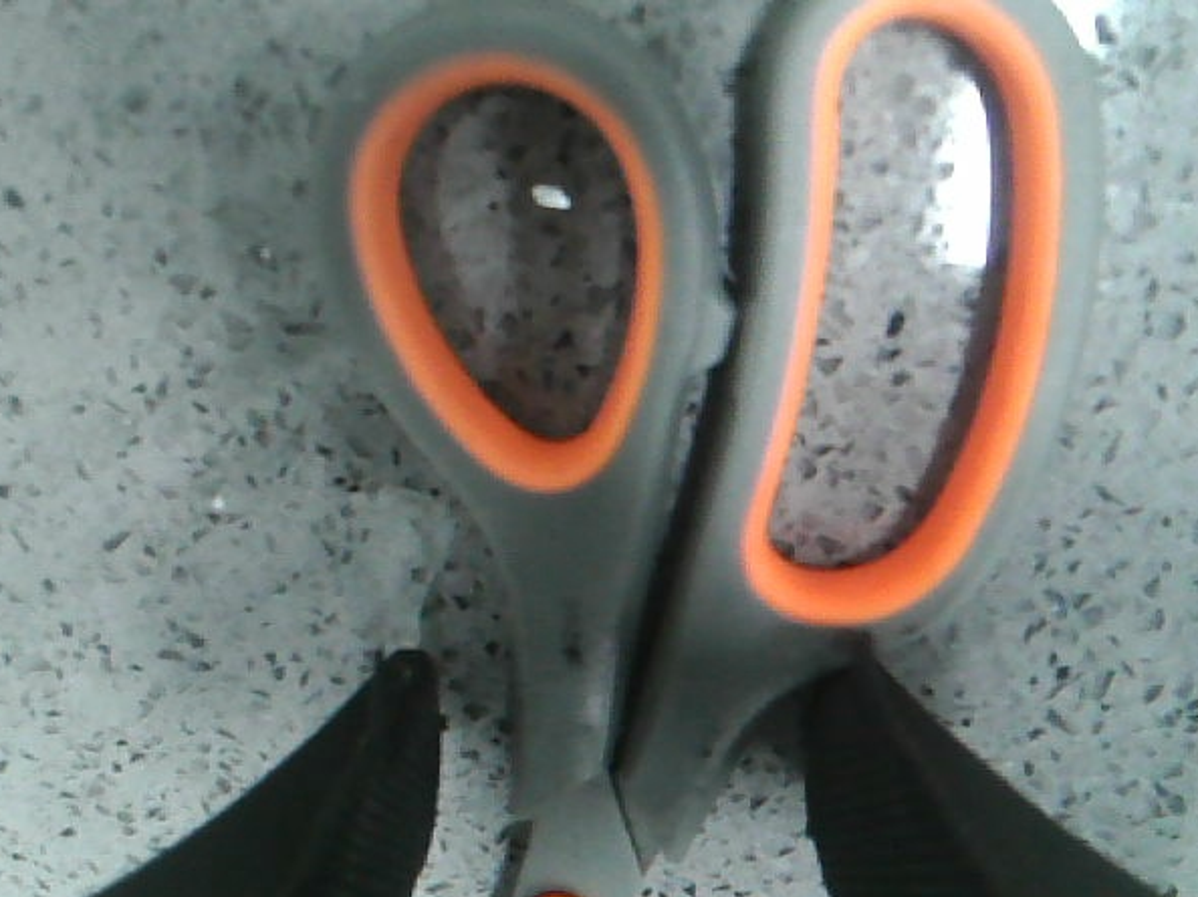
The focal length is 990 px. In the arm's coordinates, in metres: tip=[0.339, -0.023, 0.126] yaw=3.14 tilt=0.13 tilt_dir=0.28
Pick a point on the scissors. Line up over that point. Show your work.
Scissors: pixel (664, 623)
Where the gripper would land: (630, 718)
Error right in the image ≈ 0.003 m
Error up in the image ≈ 0.013 m
Image right, in the arm's axes = (cos(yaw), sin(yaw)) = (cos(3.14), sin(3.14)) = (-1.000, 0.002)
Image up, in the arm's axes = (-sin(yaw), cos(yaw)) = (-0.002, -1.000)
Move = error right × image right + error up × image up = 0.003 × (-1.000, 0.002) + 0.013 × (-0.002, -1.000) = (-0.003, -0.013) m
New position = tip + move = (0.339, -0.023) + (-0.003, -0.013) = (0.336, -0.036) m
Distance to move = √((-0.003)² + (-0.013)²) = 0.013 m
Lined up before moving (within 0.02 m)? 0.013 < 0.02, so yes
